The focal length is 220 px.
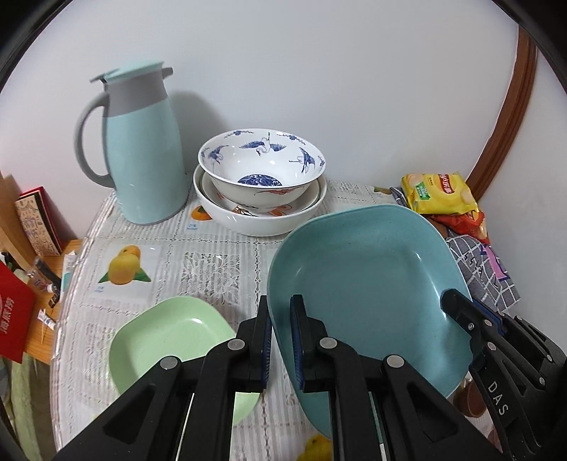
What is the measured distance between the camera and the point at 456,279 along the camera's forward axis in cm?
12.4

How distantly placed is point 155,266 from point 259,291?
145 millimetres

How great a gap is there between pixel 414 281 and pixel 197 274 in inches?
9.53

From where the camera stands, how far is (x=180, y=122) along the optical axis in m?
0.31

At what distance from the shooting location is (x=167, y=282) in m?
0.25

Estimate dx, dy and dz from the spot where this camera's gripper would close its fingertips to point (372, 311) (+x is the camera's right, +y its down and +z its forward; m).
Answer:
(0.065, 0.010, 0.009)

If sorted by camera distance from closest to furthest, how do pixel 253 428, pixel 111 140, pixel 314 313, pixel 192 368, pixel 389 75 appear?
pixel 192 368 → pixel 314 313 → pixel 253 428 → pixel 111 140 → pixel 389 75

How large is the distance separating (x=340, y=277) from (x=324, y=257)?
0.02m

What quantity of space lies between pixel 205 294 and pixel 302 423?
0.19m

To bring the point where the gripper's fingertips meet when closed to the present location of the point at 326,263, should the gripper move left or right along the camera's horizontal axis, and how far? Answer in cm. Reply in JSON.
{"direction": "right", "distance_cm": 3.2}

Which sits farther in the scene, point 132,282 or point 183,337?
point 132,282

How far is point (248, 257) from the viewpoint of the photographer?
0.959 ft

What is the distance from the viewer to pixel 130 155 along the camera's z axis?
0.21 m

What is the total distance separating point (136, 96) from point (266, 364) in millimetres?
290

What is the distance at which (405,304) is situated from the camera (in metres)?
0.14

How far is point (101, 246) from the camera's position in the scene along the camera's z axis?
10.17 inches

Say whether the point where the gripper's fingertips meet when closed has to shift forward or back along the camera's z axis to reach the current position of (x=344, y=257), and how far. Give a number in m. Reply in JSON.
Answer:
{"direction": "forward", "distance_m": 0.023}

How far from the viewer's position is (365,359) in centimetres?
7.2

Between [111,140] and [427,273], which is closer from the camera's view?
[427,273]

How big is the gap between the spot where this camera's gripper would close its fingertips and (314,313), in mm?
25

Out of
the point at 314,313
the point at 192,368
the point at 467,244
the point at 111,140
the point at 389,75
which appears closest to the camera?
the point at 192,368

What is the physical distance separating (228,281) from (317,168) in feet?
0.65

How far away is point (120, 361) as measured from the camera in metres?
0.16

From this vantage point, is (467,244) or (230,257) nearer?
(230,257)

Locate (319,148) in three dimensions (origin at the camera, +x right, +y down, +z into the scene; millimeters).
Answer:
(80, -198, 401)

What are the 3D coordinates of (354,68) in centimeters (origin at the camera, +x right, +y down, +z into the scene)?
(13.2, -31.6, 27.3)

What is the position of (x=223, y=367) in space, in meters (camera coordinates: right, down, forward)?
(-0.019, 0.040, 0.064)
